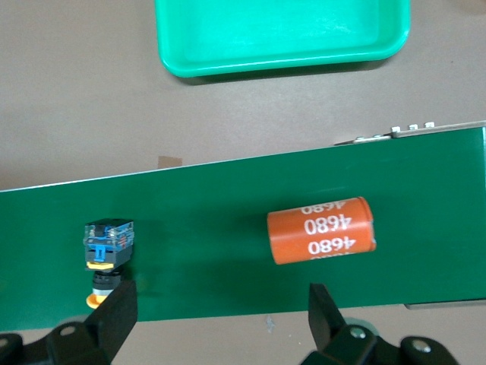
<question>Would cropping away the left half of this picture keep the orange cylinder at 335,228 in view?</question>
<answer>yes</answer>
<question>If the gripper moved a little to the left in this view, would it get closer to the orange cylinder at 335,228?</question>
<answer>no</answer>
